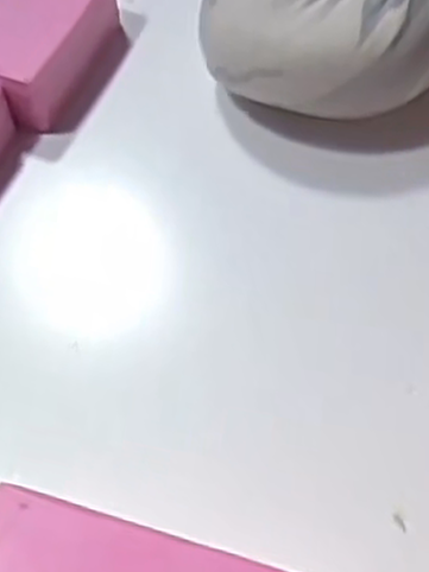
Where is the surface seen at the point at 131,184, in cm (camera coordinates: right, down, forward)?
(-2.1, -2.5, 23.1)

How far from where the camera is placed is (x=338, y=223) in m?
0.221

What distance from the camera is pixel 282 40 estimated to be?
0.210 meters

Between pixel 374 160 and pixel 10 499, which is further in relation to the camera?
pixel 374 160

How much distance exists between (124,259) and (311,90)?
0.059 meters

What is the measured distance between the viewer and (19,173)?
23.3 cm

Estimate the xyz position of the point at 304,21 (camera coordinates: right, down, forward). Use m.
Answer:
(0.021, -0.061, 0.210)

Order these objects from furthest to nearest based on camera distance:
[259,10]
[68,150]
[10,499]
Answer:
[68,150] > [259,10] > [10,499]

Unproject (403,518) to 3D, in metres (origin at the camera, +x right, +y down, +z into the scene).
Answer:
(0.037, 0.045, 0.187)

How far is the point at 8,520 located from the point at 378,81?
0.405ft

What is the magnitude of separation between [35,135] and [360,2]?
0.290ft

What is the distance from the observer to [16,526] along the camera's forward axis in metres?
0.171

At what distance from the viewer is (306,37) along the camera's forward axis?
0.686 ft

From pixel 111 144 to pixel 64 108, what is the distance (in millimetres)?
15

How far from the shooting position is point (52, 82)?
228mm

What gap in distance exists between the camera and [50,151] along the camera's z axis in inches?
9.30

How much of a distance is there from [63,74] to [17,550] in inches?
4.63

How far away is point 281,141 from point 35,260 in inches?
2.67

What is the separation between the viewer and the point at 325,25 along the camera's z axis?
8.25 inches

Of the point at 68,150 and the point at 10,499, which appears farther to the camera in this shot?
the point at 68,150

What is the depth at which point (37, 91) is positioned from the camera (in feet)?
0.742

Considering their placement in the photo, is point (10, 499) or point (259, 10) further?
point (259, 10)

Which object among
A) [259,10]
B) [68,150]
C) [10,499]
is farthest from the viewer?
[68,150]
